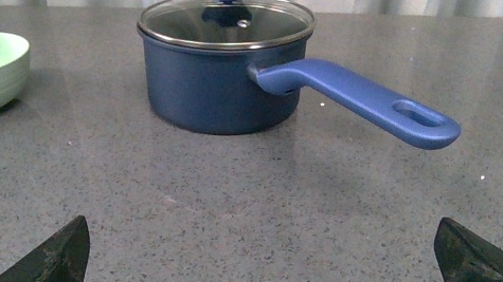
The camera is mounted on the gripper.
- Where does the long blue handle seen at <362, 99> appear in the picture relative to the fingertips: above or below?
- Above.
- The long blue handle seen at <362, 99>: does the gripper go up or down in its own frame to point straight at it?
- Down.
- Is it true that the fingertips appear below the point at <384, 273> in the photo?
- No.
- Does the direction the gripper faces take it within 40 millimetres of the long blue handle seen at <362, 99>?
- No.
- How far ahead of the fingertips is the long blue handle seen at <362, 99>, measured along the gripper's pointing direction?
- ~153 millimetres.
